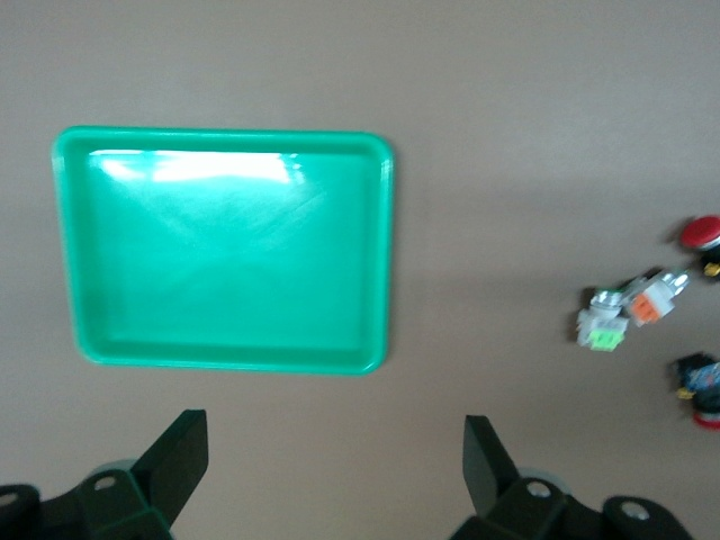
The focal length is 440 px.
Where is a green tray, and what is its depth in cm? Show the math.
Pixel: (226, 250)
Opposite edges: (64, 246), (388, 254)
Span in the image = √((388 - 64)² + (254 - 246)²) = 324 px
Physical span ≈ 33.7 cm
Distance from the camera = focal length × physical span / span in the image = 440 × 33.7 / 324 = 45.8 cm
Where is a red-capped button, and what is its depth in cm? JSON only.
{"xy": [701, 233], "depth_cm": 43.5}
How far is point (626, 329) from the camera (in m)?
0.486
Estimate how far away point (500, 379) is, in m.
0.500
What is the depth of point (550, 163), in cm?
44.7
